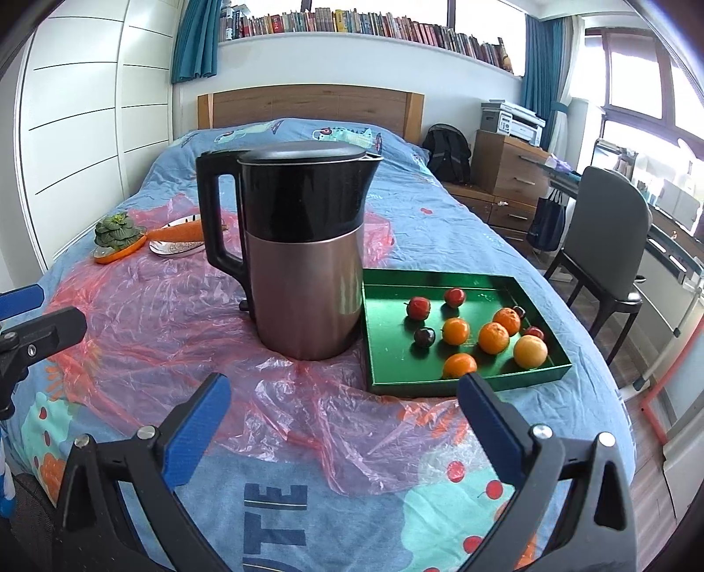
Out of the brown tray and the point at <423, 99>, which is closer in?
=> I can't answer that: there isn't a brown tray in the photo.
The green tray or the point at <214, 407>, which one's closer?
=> Should be the point at <214, 407>.
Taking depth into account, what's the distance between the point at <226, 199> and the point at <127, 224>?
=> They're about 33.9 cm apart.
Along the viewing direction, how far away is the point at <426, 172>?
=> About 132.3 cm.
